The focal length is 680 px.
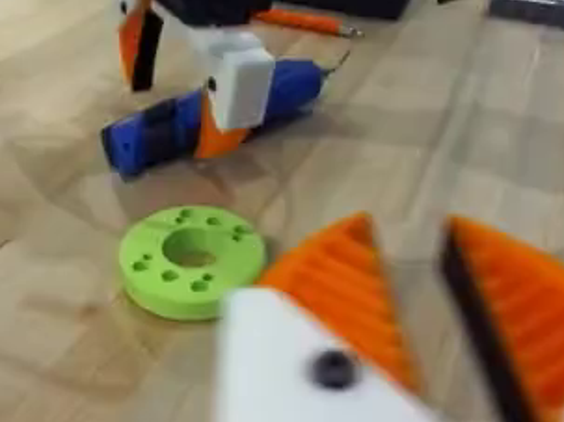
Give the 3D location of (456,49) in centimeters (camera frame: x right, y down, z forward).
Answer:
(18.6, -17.3, 73.1)

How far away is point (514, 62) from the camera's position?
2.340 ft

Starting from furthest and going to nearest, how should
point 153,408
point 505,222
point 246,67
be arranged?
1. point 505,222
2. point 246,67
3. point 153,408

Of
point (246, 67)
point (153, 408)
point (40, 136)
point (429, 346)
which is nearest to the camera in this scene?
point (153, 408)

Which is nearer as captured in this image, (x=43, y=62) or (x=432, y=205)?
(x=432, y=205)

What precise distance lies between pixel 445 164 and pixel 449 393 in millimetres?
229

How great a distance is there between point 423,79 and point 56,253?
0.402m

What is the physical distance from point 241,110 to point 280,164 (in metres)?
0.075

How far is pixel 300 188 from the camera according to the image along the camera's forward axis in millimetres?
504

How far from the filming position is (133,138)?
0.484 m

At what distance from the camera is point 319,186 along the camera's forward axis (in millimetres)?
508

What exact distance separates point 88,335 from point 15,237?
10.5 centimetres

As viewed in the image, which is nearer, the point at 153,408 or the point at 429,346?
the point at 153,408

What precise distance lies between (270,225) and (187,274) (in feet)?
0.301

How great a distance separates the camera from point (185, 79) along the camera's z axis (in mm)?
634

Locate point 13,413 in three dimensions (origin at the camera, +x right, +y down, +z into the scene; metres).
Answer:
(-0.133, 0.101, 0.331)

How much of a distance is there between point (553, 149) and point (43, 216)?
1.345 feet

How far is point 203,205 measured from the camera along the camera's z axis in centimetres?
47.8

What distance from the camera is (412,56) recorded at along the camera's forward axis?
706 millimetres

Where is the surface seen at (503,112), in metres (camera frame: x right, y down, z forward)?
(0.199, -0.089, 0.621)

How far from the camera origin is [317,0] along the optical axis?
0.789 metres

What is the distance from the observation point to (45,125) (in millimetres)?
550
